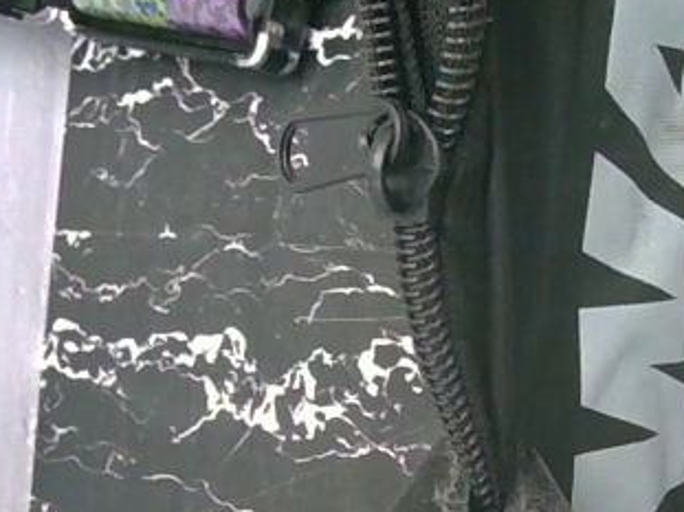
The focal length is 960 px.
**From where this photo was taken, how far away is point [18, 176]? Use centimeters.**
About 72.9 cm

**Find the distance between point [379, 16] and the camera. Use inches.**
About 4.6 in

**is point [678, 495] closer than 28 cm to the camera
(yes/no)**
Yes

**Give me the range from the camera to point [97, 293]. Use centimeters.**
About 69.7 cm

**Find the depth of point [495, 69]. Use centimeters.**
About 12.0 cm

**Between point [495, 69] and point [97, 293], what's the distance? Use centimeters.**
About 60.7 cm

